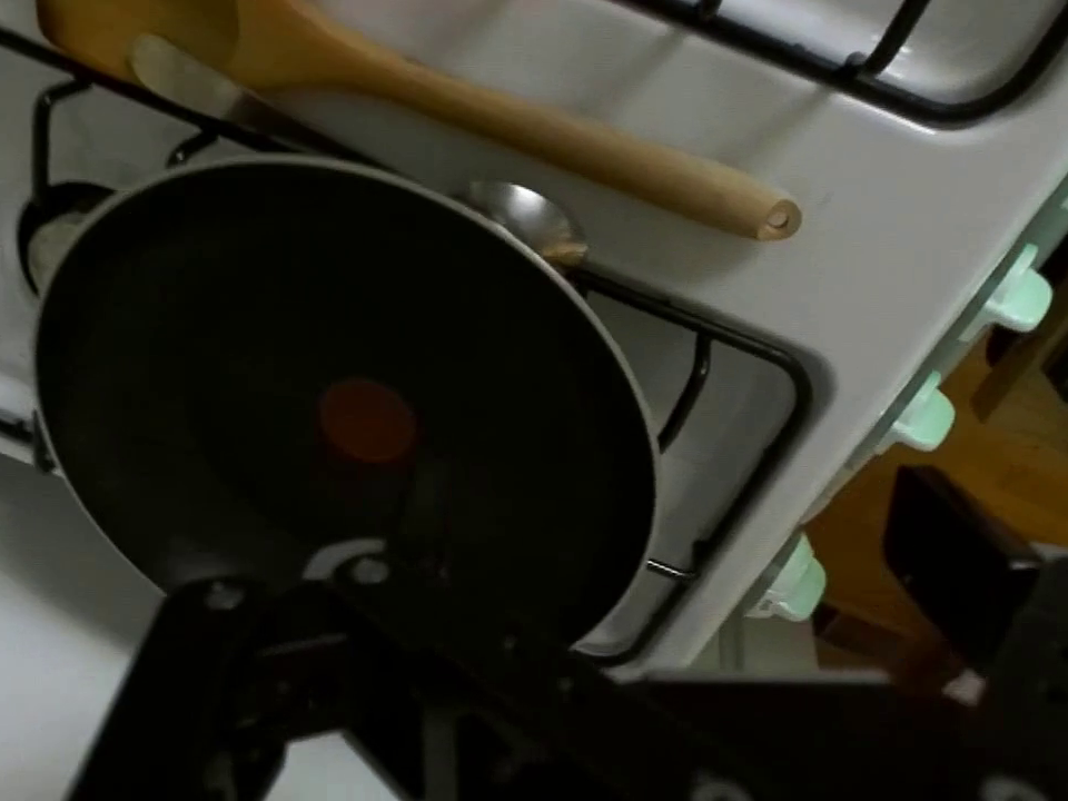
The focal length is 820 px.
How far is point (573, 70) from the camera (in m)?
0.303
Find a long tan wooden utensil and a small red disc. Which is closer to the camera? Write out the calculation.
Long tan wooden utensil: at (573, 141), depth ≈ 30.7 cm
Small red disc: at (366, 421), depth ≈ 37.5 cm
Compare the depths: 30.7 < 37.5
Answer: long tan wooden utensil
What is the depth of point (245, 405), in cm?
37.8
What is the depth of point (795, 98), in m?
0.294
